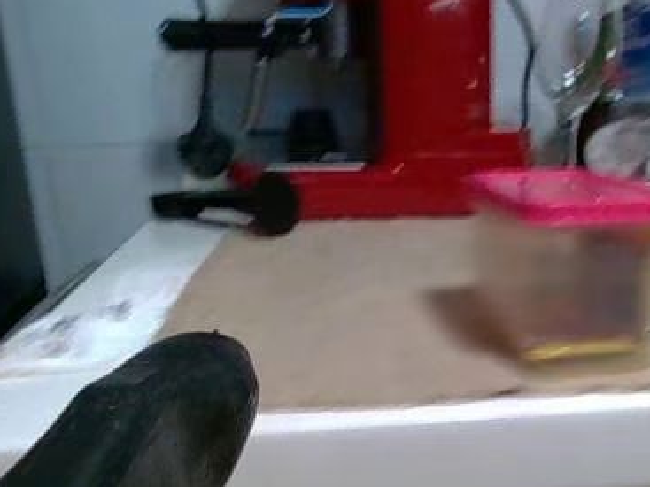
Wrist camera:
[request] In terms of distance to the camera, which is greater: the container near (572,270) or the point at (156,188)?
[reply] The point at (156,188) sits farther back.
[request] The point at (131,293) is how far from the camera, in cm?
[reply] Roughly 39.2 cm.
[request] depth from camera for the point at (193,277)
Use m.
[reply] The camera is 0.421 m from the point at (193,277).
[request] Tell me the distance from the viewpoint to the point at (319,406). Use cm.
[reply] It's roughly 25.1 cm from the lens.
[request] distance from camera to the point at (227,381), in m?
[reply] The camera is 0.093 m from the point at (227,381).
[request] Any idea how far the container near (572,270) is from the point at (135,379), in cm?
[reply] Roughly 20.6 cm in a straight line.
